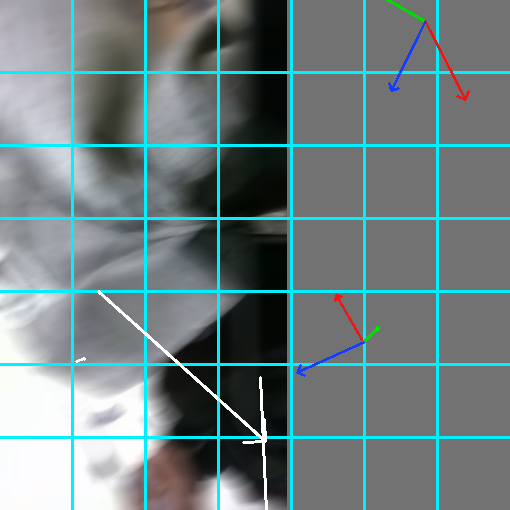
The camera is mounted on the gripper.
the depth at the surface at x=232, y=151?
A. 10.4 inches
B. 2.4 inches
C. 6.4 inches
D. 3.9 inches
B
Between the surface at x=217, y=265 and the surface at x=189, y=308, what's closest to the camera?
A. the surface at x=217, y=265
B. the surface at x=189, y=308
A
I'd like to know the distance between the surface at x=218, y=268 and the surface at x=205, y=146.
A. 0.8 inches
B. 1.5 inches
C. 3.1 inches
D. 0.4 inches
B
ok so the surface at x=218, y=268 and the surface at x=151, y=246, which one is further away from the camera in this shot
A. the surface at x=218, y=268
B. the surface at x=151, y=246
B
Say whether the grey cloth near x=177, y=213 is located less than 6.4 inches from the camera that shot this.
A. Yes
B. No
A
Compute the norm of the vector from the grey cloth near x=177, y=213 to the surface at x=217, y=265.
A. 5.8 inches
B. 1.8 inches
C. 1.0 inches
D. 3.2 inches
C
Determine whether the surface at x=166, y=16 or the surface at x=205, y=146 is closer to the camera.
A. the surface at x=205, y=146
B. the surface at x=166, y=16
A
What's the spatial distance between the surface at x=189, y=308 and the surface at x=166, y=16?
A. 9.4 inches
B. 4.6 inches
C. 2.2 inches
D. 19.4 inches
D
